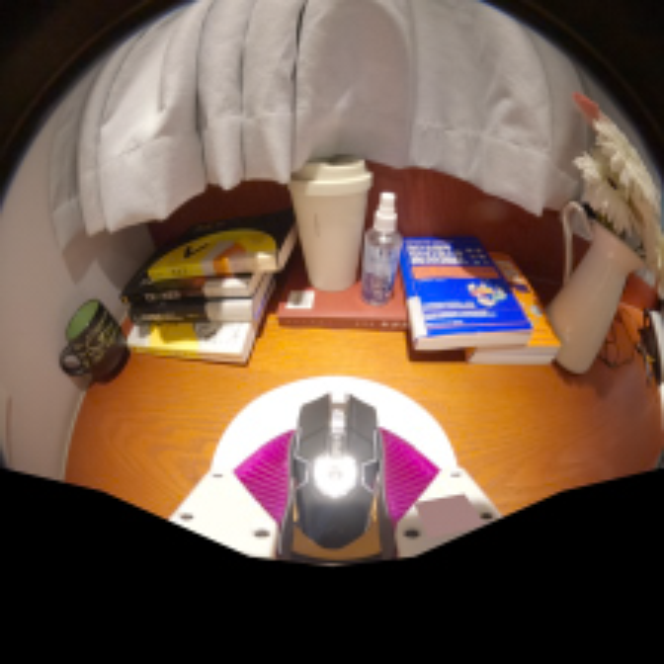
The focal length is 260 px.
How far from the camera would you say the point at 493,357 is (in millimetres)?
272

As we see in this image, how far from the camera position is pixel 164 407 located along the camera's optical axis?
0.253 meters

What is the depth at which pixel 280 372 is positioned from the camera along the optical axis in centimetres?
28.8

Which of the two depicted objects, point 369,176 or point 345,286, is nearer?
point 369,176

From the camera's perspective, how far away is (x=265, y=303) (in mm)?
329

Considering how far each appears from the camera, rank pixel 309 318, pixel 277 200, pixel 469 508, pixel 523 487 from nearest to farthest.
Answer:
pixel 469 508 → pixel 523 487 → pixel 309 318 → pixel 277 200

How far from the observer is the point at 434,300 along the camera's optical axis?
0.945 feet

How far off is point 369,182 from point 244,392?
0.263m

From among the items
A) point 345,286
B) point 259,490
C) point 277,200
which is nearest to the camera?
point 259,490

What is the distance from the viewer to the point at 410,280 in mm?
322

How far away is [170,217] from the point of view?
15.14 inches

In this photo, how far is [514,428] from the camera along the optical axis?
220 mm

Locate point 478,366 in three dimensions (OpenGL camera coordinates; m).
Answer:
(0.180, -0.043, -0.281)

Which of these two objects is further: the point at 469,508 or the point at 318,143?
the point at 318,143

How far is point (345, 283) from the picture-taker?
33.5cm

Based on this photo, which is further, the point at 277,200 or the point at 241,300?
the point at 277,200

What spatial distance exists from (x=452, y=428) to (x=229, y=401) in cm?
23.8

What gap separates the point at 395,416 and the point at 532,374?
20.4 centimetres

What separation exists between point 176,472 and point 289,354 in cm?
19.3

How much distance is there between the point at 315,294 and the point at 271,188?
18.9 cm

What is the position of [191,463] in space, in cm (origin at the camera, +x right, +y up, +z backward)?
(-14.5, -13.6, -21.0)

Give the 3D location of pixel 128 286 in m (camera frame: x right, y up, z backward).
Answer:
(-0.326, 0.072, -0.313)

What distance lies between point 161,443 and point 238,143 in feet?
1.009
